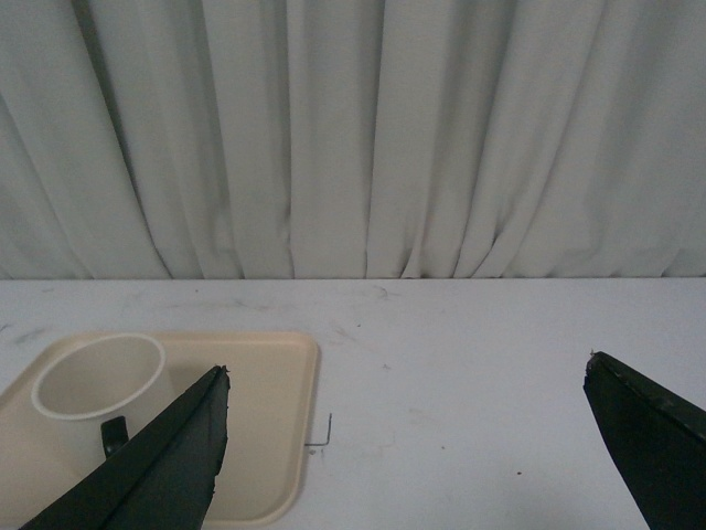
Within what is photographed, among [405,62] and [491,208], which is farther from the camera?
[491,208]

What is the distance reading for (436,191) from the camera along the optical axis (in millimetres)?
532

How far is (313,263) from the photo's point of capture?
60.7cm

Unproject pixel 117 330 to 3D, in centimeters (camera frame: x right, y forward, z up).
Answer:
(-29.0, 53.6, -7.4)

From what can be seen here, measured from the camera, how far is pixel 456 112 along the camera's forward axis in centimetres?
49.0

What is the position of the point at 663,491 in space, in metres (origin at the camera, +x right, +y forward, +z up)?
(0.056, 0.078, -0.040)

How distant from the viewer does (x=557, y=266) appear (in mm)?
614

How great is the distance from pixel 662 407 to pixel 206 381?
86mm

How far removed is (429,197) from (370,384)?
23.2 cm

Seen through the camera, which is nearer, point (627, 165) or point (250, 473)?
point (250, 473)

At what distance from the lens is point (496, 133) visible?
481 millimetres

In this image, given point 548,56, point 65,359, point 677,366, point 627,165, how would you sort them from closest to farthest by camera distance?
point 65,359 → point 548,56 → point 677,366 → point 627,165

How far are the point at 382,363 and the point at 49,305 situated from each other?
17.93 inches

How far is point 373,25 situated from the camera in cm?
43.5

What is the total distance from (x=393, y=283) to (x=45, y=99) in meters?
0.464

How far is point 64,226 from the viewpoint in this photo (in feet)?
1.850

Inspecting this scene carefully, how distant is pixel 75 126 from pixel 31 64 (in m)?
0.067

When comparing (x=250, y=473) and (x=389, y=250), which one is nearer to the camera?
(x=250, y=473)

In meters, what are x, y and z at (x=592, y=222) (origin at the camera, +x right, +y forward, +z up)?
(0.308, 0.561, 0.062)

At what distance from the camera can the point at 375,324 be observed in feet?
1.784

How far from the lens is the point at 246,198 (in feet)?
1.743

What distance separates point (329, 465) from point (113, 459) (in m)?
0.334

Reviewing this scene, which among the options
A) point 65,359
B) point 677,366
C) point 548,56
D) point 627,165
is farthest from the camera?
point 627,165
